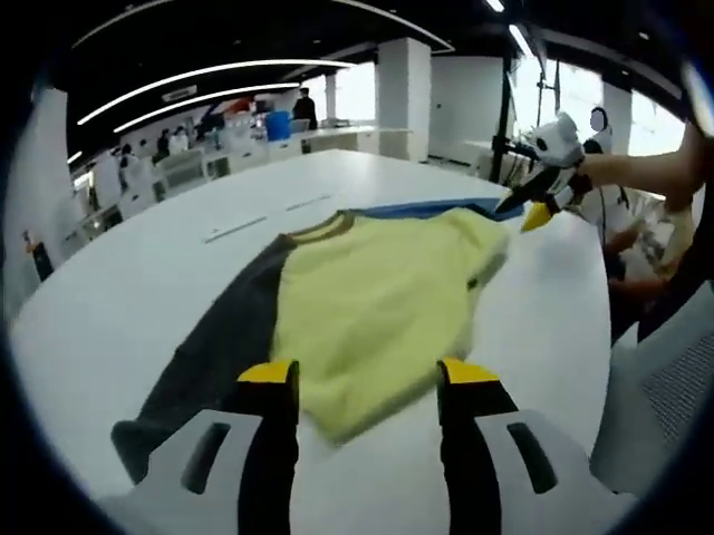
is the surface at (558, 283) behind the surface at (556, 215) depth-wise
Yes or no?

No

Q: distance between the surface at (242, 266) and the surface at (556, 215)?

68.4 cm

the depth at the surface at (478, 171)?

193.8 cm

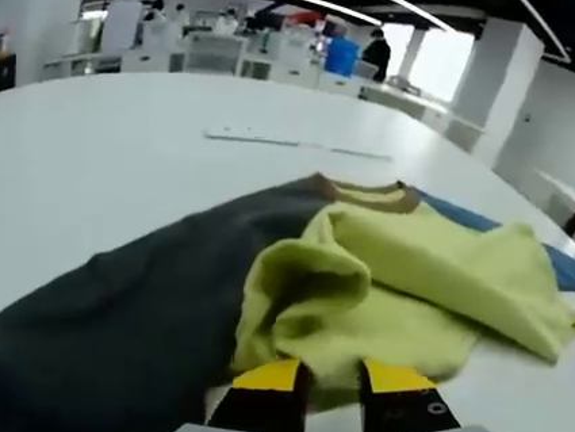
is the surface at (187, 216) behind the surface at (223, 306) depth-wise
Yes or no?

Yes

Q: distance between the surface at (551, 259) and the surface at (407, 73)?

603.1 cm

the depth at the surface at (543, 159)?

308.8 cm

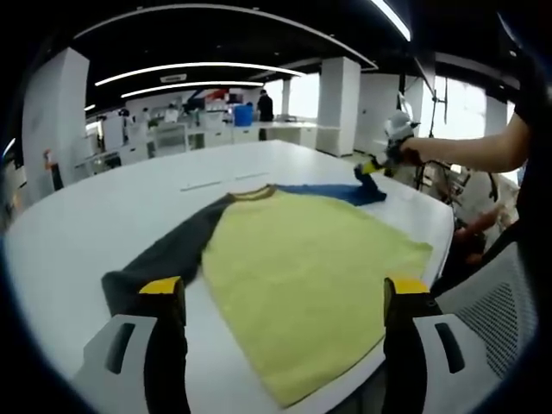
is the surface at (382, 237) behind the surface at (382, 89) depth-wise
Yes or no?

No

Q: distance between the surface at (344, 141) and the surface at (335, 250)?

447.4 cm

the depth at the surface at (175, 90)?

456.6 cm

